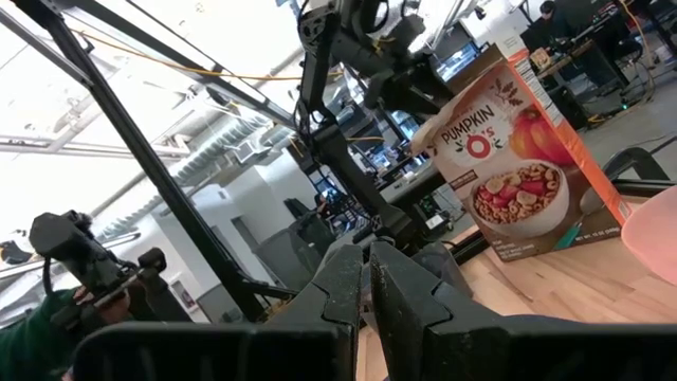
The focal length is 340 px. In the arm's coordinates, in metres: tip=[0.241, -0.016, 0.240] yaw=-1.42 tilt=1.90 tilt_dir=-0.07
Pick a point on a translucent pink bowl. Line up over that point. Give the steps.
Translucent pink bowl: pixel (650, 229)
Going straight down, the gripper lands: below the image
Error right in the image: about 0.279 m
Error up in the image: about 0.271 m
Image right, in the arm's axes = (cos(yaw), sin(yaw)) = (cos(-1.42), sin(-1.42)) = (0.150, -0.989)
Image up, in the arm's axes = (-sin(yaw), cos(yaw)) = (0.989, 0.150)
Move = error right * image right + error up * image up = 0.279 * (0.150, -0.989) + 0.271 * (0.989, 0.150) = (0.310, -0.235) m
Target = tip + move = (0.241, -0.016) + (0.310, -0.235) = (0.551, -0.251) m
Distance to move = sqrt(0.310^2 + (-0.235)^2) = 0.389 m
Lined up before the move (within 0.02 m)? 0.389 >= 0.02, so no
